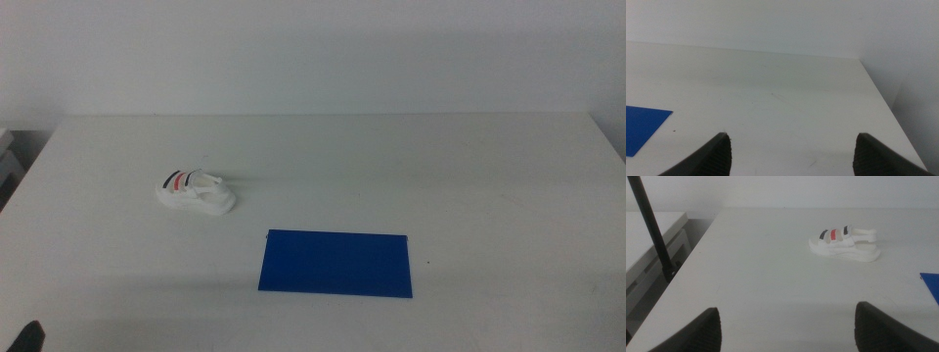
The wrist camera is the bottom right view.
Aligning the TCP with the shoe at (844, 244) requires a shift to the right.
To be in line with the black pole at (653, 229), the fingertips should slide 24.4 centimetres to the left.
